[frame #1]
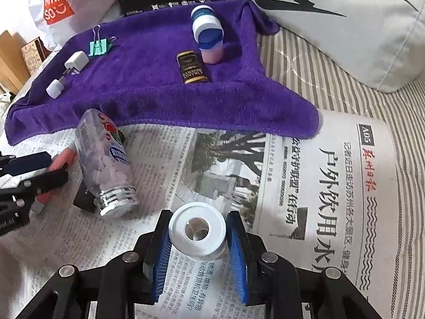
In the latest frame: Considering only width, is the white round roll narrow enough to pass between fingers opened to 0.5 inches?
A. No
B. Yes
A. No
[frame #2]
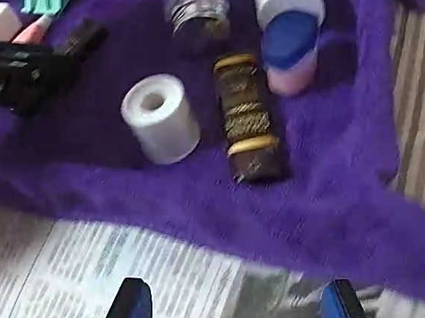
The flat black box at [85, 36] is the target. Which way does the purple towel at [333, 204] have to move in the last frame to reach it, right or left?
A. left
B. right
A. left
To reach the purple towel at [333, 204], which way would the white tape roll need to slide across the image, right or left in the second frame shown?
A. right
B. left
A. right
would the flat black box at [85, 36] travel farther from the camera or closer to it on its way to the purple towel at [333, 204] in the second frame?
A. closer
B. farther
A. closer
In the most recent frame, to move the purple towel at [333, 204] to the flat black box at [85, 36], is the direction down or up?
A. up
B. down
A. up
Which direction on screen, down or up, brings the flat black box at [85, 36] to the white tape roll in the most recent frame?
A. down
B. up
A. down
